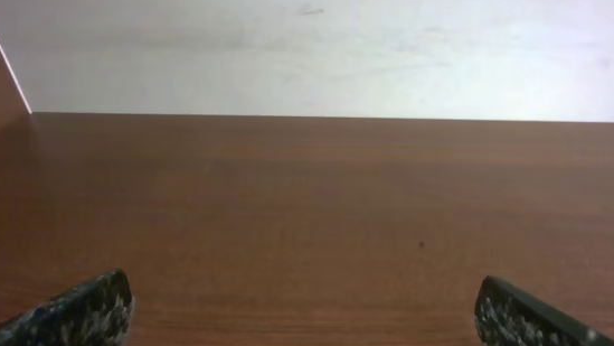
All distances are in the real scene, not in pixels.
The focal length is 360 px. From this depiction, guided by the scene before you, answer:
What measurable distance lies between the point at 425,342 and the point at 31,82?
0.740 metres

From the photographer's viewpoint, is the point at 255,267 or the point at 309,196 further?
the point at 309,196

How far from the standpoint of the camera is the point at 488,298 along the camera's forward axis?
92 millimetres

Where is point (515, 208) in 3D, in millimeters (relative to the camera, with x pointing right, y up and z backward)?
(232, -40, -401)

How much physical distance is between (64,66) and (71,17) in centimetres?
8.9

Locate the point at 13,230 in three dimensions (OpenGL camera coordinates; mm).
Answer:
(-308, -60, -383)

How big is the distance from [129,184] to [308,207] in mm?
230

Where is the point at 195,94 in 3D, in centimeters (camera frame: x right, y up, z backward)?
(-19.3, 13.6, -62.7)

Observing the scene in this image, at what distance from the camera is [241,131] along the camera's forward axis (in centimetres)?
58.4

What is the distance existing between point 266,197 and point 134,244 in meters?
0.146

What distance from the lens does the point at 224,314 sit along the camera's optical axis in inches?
11.53

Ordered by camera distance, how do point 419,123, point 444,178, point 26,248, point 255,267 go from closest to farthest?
1. point 255,267
2. point 26,248
3. point 444,178
4. point 419,123

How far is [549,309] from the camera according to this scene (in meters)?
0.074

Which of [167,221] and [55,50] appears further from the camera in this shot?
[55,50]

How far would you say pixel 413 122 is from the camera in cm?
60.4

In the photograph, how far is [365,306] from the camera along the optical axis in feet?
0.973

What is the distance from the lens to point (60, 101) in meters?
0.653

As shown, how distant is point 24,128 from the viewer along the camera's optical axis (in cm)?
60.8

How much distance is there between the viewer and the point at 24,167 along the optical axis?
1.624ft

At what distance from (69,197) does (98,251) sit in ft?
0.400

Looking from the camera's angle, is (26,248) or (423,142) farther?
(423,142)

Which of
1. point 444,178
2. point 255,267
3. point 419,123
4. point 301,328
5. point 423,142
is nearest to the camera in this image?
point 301,328

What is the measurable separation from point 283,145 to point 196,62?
8.38 inches
